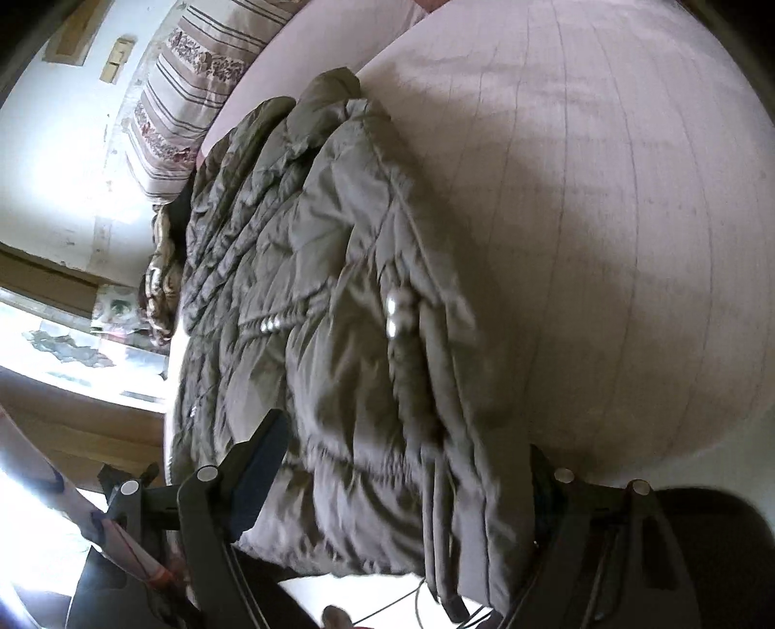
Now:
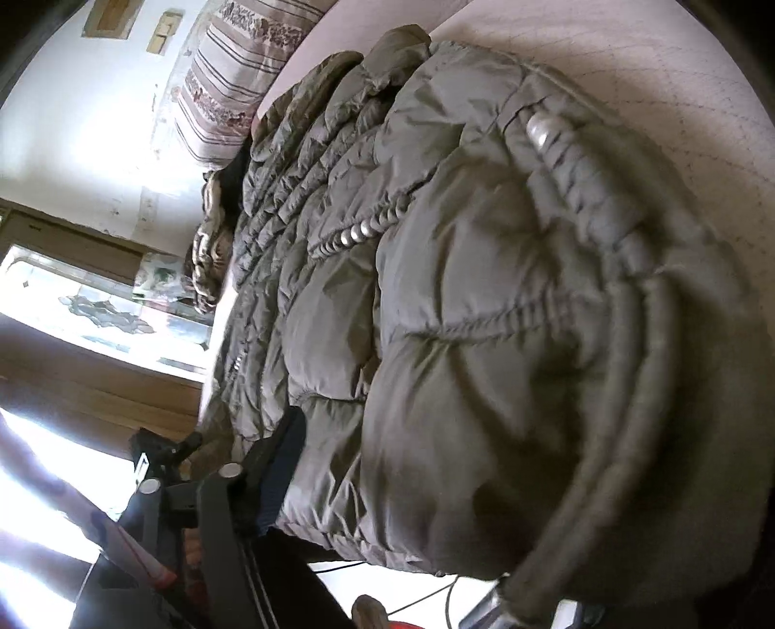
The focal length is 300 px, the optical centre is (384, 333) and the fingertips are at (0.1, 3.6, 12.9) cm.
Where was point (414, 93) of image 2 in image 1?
[319, 175]
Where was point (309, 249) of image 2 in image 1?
[240, 325]
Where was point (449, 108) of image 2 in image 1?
[341, 207]
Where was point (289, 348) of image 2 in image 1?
[230, 416]
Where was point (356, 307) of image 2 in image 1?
[275, 396]
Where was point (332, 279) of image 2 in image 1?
[256, 369]
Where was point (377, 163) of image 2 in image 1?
[290, 247]
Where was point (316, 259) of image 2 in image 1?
[245, 338]
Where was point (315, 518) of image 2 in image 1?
[273, 545]
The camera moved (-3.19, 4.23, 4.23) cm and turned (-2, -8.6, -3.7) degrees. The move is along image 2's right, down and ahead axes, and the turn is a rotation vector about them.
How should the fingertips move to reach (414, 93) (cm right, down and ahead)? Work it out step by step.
Match in image 1: (319, 175)
Lens distortion: too large to triangulate
Estimated depth: about 16.1 cm
Right of the camera: about 2.2 cm
Down from the camera: about -17.1 cm
Offset = (right, down, depth) - fingertips = (2.2, -17.1, 16.1) - (0.1, 3.6, 12.9) = (2.1, -20.7, 3.2) cm
Between the fingers? no
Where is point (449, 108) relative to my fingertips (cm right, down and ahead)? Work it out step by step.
Match in image 1: (341, 207)
Lens distortion: too large to triangulate
Estimated depth: about 13.0 cm
Right of the camera: about 3.7 cm
Down from the camera: about -12.7 cm
Offset = (right, down, depth) - fingertips = (3.7, -12.7, 13.0) - (0.1, 3.6, 12.9) = (3.6, -16.3, 0.1) cm
Between the fingers? no
